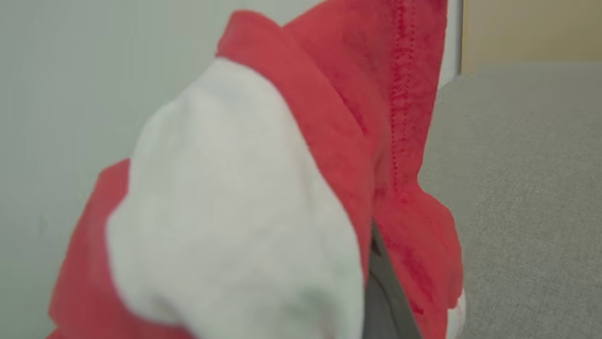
Operator: From the camera, how far is the spot at column 58, row 241?
Robot: 18.0 in
Operator: Which object, the spot at column 118, row 128 or the spot at column 17, row 12, has more distance to the camera?
Robot: The spot at column 118, row 128
Operator: Relative to the spot at column 21, row 97, how far back does the spot at column 564, row 5 sit?
Robot: 11.3 in
